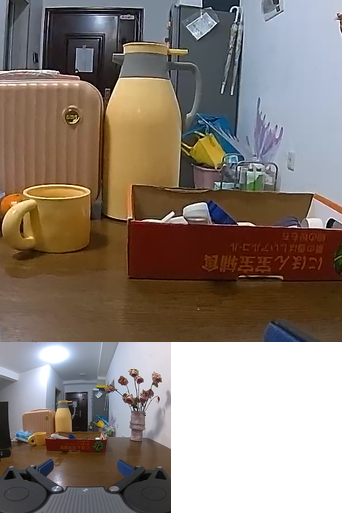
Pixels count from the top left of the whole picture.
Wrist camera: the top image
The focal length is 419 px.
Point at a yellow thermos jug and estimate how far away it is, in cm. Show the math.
Pixel: (143, 144)
Edges: (103, 125), (182, 138)
Size in pixels = sqrt((182 - 103)^2 + (138 - 125)^2) = 80 px
Actual size: about 14.1 cm
Depth = focal length * actual size / size in pixels = 419 * 14.1 / 80 = 73.8 cm
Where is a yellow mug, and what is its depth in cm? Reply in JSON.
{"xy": [56, 225], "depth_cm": 55.0}
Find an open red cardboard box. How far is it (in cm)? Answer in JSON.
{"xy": [252, 259], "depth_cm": 48.0}
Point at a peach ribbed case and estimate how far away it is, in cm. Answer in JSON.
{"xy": [17, 138], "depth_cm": 68.1}
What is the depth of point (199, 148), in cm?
292.4
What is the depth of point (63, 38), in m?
4.649
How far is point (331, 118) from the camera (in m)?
1.627
